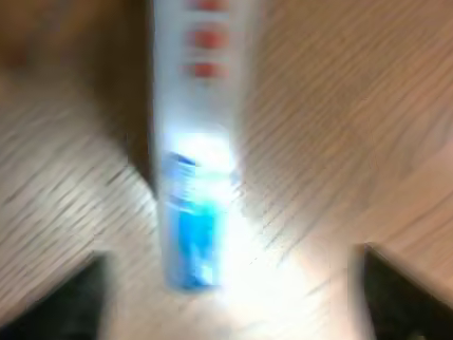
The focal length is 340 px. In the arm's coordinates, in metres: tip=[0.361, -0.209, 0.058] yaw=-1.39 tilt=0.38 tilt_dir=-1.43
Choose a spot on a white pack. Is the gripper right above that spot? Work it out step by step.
White pack: at (192, 154)
Spot straight below the gripper: (170, 171)
Gap right in the image ≈ 0.005 m
Gap up in the image ≈ 0.016 m
Image right, in the arm's axes = (cos(yaw), sin(yaw)) = (cos(-1.39), sin(-1.39)) = (0.180, -0.984)
Image up, in the arm's axes = (-sin(yaw), cos(yaw)) = (0.984, 0.180)
Move = gap right × image right + gap up × image up = 0.005 × (0.180, -0.984) + 0.016 × (0.984, 0.180) = (0.017, -0.002) m
Target = tip + move = (0.361, -0.209) + (0.017, -0.002) = (0.378, -0.211) m
Distance to move = √(0.017² + (-0.002)²) = 0.017 m
Lined up (within 0.02 m)? 0.017 < 0.02, so yes
